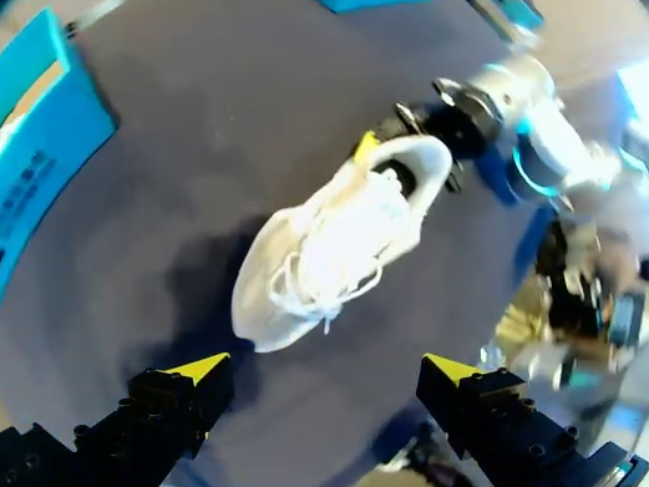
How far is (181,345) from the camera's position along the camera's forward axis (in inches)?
10.15

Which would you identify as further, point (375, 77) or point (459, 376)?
point (375, 77)

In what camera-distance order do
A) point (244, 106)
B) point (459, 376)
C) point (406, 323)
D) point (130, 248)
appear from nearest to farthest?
point (459, 376) → point (130, 248) → point (244, 106) → point (406, 323)

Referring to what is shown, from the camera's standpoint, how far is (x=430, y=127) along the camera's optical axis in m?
0.287

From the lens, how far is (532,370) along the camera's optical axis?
4.157 ft

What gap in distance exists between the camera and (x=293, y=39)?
0.319m

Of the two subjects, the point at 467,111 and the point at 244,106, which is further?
the point at 244,106

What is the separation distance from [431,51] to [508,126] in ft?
0.899

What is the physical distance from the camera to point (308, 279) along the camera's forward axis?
0.214 metres

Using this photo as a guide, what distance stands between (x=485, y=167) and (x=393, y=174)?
261 mm

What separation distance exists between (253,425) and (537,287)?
7.544 feet

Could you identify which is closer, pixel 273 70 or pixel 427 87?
pixel 273 70

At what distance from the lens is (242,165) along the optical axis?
29.1 cm

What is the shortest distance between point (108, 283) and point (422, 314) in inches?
16.66

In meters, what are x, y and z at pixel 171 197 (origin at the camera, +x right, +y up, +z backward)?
(-0.176, 0.055, -0.265)

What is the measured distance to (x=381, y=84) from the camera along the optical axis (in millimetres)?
359

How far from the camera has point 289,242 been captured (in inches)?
9.26

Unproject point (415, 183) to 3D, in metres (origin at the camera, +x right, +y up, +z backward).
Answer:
(0.112, 0.075, -0.307)

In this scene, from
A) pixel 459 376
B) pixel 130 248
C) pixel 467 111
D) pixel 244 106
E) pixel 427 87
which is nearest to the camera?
pixel 459 376

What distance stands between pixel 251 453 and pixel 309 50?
0.595 meters

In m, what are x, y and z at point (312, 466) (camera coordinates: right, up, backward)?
(-0.020, -0.334, -0.291)

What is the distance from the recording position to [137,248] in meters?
0.249

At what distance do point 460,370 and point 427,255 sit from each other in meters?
0.304
